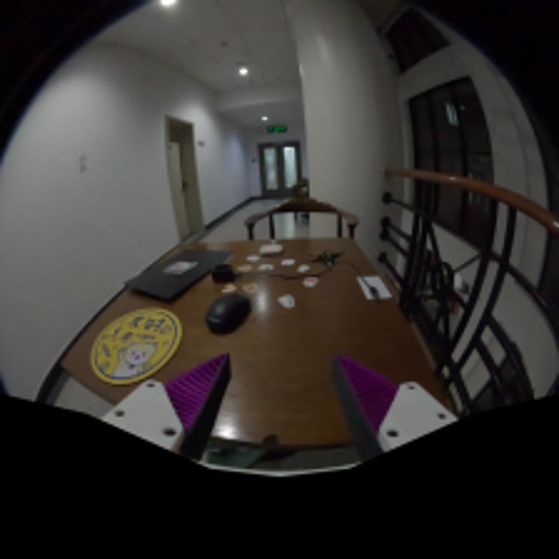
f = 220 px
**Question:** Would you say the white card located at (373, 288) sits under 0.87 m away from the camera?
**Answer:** Yes

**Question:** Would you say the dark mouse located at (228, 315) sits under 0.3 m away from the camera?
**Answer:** No

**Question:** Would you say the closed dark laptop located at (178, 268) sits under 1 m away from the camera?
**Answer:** Yes

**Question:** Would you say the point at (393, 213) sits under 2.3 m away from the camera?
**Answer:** Yes

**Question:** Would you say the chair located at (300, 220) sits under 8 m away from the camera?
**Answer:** Yes

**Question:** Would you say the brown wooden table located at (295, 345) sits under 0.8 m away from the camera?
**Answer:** Yes

